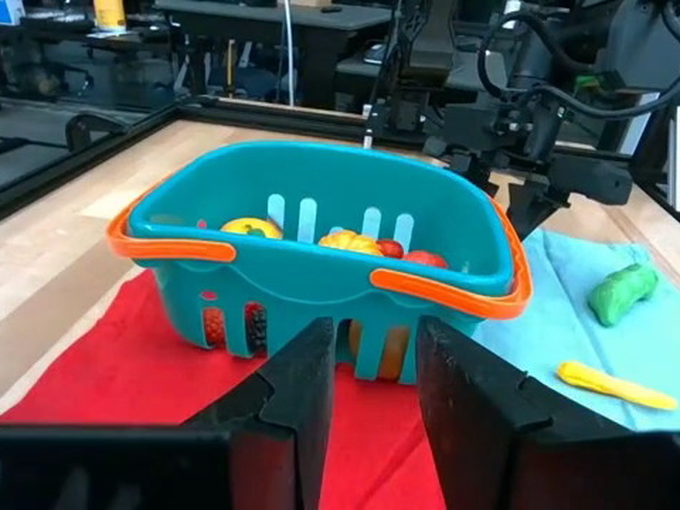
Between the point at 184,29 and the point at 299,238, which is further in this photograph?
the point at 184,29

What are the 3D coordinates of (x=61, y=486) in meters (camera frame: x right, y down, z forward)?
(-0.022, 0.018, 0.035)

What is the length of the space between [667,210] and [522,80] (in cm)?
37.5

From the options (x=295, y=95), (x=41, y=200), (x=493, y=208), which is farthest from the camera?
(x=295, y=95)

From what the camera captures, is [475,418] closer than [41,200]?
Yes

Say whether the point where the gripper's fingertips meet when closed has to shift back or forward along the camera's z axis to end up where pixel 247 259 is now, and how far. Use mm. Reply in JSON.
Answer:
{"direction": "forward", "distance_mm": 119}

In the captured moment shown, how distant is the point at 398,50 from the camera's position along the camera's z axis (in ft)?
2.149

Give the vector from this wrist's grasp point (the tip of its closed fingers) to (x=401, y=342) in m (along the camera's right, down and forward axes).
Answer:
(0.025, 0.029, 0.148)

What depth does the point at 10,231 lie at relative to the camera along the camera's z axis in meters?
0.403

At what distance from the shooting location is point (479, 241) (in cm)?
31.0

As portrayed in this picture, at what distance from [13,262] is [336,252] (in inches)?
11.72

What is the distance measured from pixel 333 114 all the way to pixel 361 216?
0.481 meters

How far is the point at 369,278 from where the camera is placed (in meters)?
0.224

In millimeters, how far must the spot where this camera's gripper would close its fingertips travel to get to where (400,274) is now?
113

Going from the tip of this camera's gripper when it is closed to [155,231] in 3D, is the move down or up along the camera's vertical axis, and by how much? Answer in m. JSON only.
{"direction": "up", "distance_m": 0.032}

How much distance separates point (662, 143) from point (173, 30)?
1.054m

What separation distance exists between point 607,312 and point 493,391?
354 millimetres

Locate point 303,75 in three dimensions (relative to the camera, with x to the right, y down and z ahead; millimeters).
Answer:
(-83, -409, 1048)

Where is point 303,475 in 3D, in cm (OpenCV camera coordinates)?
(-0.5, 3.1, 6.3)

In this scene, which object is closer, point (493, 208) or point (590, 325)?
point (493, 208)

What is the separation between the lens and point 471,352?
0.277 ft

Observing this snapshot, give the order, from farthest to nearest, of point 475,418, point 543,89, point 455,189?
point 543,89, point 455,189, point 475,418

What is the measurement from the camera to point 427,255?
0.353 metres

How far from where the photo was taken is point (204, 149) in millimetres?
640

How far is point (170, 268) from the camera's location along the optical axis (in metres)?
0.251

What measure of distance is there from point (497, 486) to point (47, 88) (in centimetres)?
430.5

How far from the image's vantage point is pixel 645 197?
65.1 centimetres
